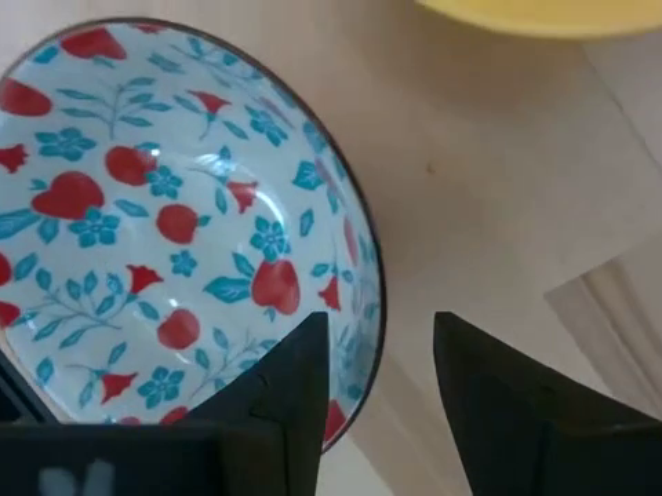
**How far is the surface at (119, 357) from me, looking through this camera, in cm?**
About 14.9 cm

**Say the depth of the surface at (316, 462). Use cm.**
About 8.5 cm

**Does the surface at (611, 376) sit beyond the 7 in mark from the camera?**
No

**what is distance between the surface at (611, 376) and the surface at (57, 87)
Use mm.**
About 177 mm

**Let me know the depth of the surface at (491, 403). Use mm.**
About 74 mm

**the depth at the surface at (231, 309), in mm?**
About 160 mm

